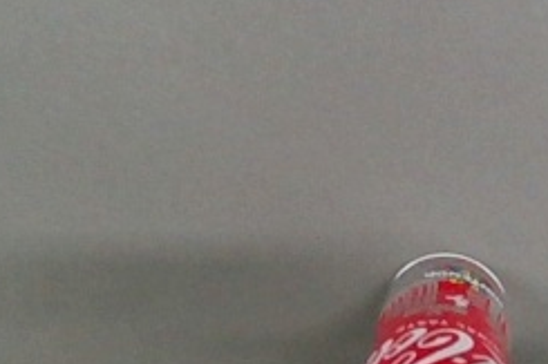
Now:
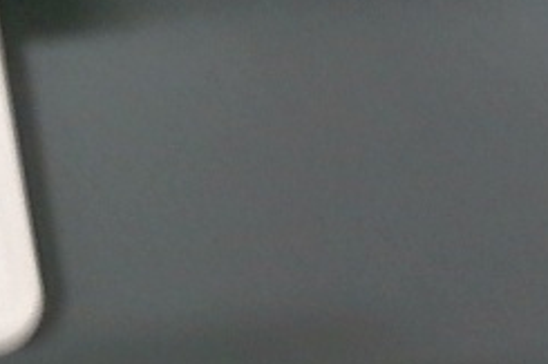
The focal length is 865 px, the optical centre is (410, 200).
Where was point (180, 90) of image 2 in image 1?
out of view
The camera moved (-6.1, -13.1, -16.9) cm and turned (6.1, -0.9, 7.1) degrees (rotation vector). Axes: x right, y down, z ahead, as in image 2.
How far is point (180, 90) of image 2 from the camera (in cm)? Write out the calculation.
Same point in image 1: out of view, so can't triangulate
Depth by eye ≈ 49.5 cm
